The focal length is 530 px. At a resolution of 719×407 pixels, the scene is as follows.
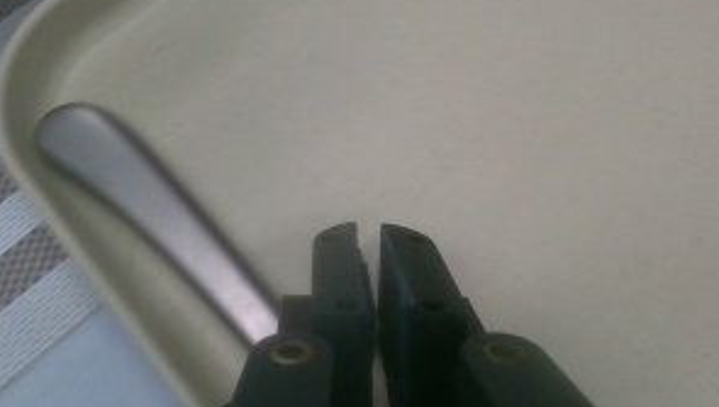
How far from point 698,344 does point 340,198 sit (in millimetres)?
84

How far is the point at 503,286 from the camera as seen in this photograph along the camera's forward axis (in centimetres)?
11.9

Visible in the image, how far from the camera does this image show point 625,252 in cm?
12.3

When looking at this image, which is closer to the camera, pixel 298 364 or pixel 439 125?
pixel 298 364

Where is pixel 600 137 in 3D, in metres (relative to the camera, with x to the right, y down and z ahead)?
(0.057, -0.015, 0.132)

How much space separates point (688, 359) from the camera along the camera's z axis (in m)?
0.12

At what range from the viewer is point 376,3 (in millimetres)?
141

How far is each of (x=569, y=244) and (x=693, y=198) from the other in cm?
3.2

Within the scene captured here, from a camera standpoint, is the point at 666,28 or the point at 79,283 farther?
the point at 666,28

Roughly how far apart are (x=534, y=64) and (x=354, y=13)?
4.7cm

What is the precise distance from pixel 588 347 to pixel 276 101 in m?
0.09

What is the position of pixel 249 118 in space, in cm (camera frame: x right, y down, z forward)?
(-2.7, -2.1, 12.9)

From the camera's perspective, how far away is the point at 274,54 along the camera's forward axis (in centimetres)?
13.5

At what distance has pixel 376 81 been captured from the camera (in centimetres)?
13.4

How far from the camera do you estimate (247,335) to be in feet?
0.36

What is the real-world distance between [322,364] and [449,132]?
0.08 m

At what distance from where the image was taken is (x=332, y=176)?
4.93 inches

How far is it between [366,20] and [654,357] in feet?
0.34

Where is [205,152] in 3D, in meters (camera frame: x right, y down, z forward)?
(-0.037, -0.012, 0.125)

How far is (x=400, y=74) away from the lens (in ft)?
0.44

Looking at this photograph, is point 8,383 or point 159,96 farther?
point 159,96

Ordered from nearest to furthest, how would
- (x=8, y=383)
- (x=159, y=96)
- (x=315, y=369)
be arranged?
1. (x=315, y=369)
2. (x=8, y=383)
3. (x=159, y=96)

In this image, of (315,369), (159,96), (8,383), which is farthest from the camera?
(159,96)
